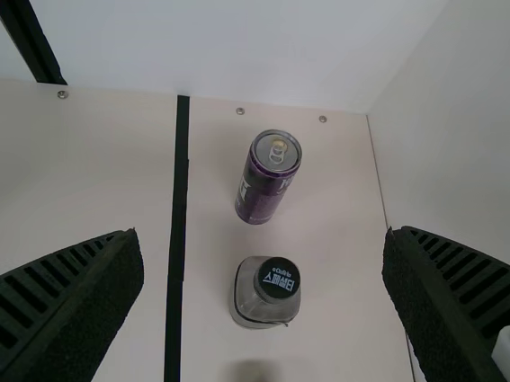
Question: Judging by the image, how wide do you think the can near (274, 155) is? Roughly is fine.
Answer: About 0.05 m.

